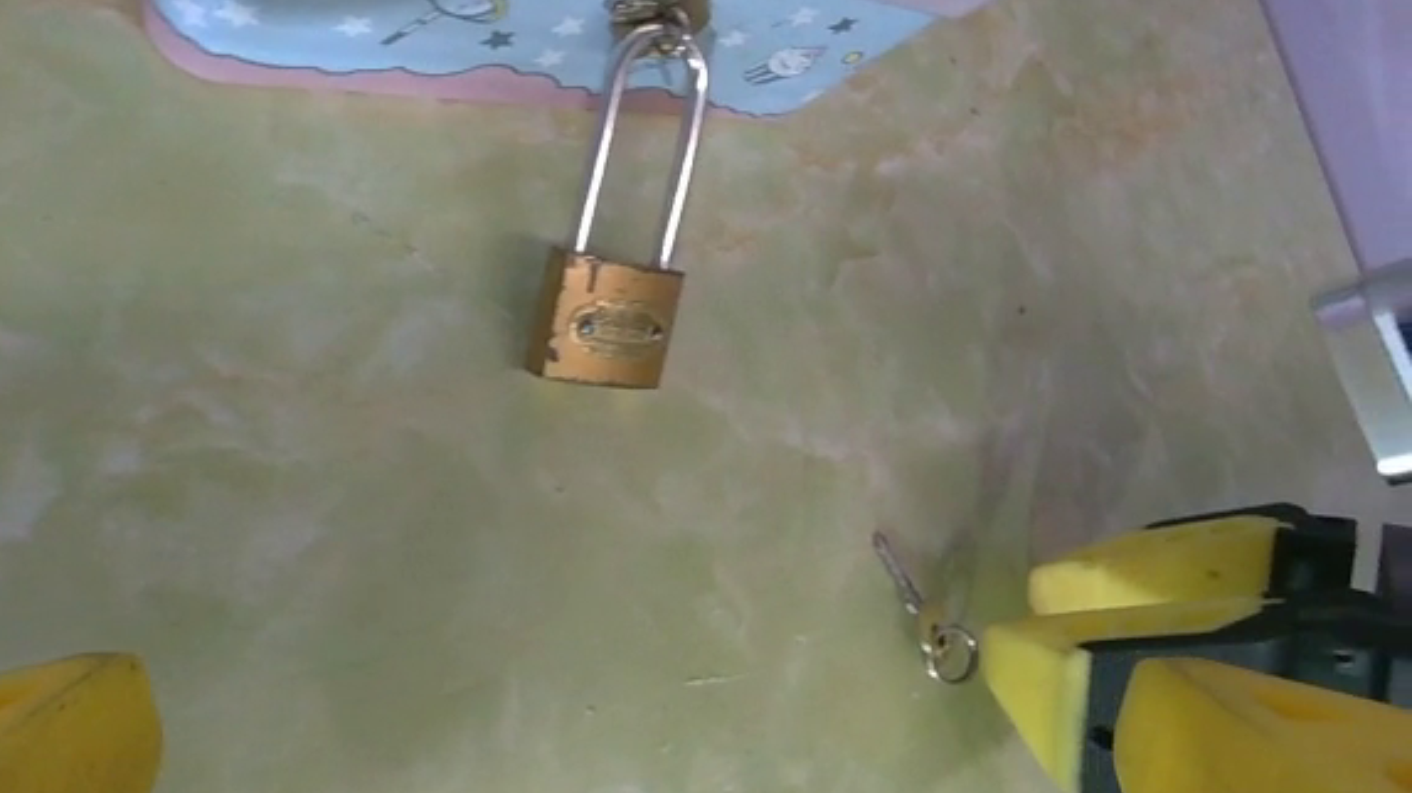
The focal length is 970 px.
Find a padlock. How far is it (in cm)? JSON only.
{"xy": [604, 313], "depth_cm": 19.3}
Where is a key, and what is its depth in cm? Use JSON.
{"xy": [949, 646], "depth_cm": 25.1}
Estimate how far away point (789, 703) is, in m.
0.215
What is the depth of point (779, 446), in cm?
23.5
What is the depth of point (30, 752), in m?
0.075
